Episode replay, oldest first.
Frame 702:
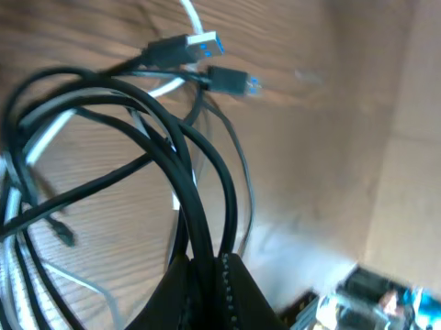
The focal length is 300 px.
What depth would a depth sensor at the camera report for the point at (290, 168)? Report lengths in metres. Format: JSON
{"answer_m": 0.463}
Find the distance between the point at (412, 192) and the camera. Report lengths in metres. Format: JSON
{"answer_m": 0.812}
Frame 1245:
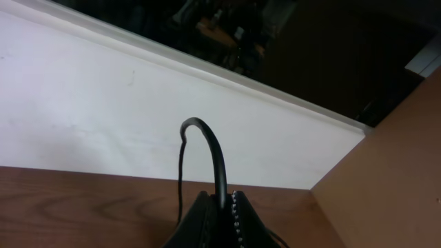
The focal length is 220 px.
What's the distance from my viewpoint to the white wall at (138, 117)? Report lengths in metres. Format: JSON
{"answer_m": 0.517}
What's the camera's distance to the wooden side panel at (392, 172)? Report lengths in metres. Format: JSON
{"answer_m": 0.793}
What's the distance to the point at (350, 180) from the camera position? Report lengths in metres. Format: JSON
{"answer_m": 0.908}
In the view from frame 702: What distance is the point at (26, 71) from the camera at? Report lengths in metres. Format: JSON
{"answer_m": 0.183}
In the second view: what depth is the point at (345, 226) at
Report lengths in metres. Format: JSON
{"answer_m": 0.890}
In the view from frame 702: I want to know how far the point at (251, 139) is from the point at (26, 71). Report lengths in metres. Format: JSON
{"answer_m": 0.251}
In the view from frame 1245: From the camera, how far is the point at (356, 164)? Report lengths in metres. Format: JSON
{"answer_m": 0.902}
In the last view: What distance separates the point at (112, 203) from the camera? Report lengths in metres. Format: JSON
{"answer_m": 0.553}
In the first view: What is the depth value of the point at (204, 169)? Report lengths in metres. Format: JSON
{"answer_m": 0.323}
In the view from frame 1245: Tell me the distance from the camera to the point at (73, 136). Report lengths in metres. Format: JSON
{"answer_m": 0.498}
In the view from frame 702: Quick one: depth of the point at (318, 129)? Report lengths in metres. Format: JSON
{"answer_m": 0.503}
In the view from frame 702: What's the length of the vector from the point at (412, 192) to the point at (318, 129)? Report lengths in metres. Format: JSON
{"answer_m": 0.485}
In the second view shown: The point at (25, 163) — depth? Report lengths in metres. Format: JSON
{"answer_m": 0.508}
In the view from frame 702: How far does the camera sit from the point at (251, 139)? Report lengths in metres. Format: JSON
{"answer_m": 0.374}
